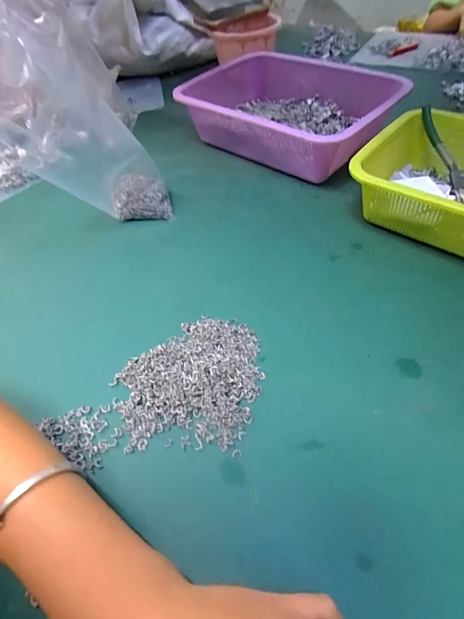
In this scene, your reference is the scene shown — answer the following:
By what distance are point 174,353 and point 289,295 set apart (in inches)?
5.44

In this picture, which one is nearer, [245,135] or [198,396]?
[198,396]

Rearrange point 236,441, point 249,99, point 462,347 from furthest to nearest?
point 249,99, point 462,347, point 236,441

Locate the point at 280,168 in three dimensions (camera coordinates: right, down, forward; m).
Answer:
(0.069, -0.201, 0.493)

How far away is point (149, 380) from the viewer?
304 mm

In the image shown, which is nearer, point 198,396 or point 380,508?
point 380,508

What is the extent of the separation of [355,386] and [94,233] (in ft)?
1.180

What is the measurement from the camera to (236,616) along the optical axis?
16.2 centimetres

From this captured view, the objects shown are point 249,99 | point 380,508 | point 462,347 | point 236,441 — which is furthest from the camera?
point 249,99

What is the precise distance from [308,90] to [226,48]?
7.55 inches

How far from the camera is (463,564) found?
21.1 centimetres

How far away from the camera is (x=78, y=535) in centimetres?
18.4

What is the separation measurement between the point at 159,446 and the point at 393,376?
20.3 centimetres

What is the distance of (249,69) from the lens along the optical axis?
56.6 cm

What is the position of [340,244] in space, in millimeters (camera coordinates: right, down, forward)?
(126, -75, 400)

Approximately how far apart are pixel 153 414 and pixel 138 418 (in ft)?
0.041

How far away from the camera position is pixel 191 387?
11.43 inches

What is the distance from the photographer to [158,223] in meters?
0.454

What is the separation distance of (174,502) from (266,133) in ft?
1.422

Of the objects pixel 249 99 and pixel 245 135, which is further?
pixel 249 99

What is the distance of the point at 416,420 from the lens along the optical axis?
0.880ft

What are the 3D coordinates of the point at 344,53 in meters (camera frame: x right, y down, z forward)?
(0.239, -0.543, 0.735)

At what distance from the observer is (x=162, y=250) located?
16.97 inches
